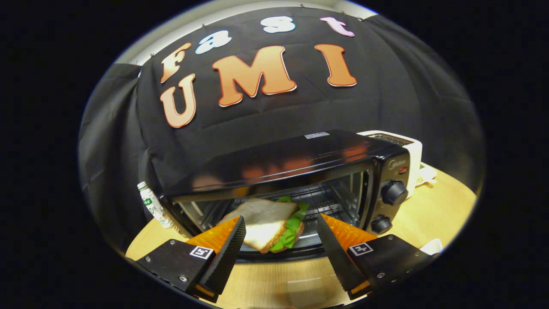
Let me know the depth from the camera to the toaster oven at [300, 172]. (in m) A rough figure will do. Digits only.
0.12
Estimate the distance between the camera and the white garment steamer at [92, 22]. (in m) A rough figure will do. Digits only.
white garment steamer not found
